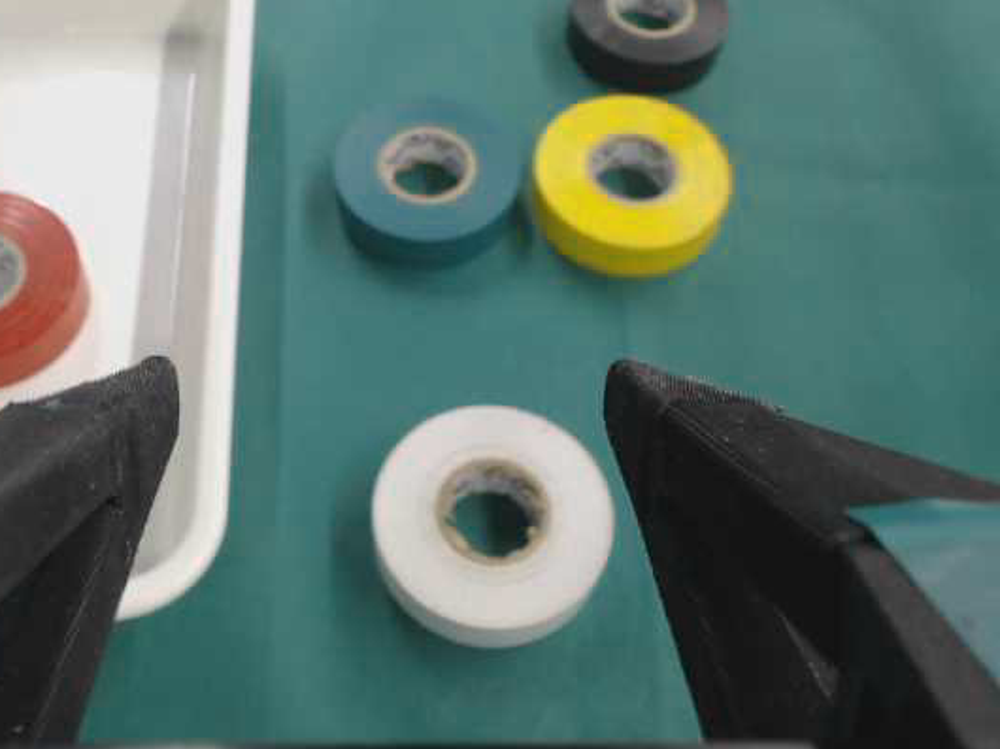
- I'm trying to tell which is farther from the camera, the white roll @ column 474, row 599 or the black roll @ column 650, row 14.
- The black roll.
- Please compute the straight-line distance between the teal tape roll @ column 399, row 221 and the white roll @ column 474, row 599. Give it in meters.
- Approx. 0.148 meters.
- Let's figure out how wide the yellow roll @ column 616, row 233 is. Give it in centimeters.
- Approx. 7.4 centimeters.
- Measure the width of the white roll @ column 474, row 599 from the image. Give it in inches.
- Approx. 3.0 inches.
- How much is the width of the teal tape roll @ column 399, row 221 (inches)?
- Approx. 2.7 inches.
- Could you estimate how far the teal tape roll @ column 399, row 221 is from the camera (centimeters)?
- Approx. 45.1 centimeters.
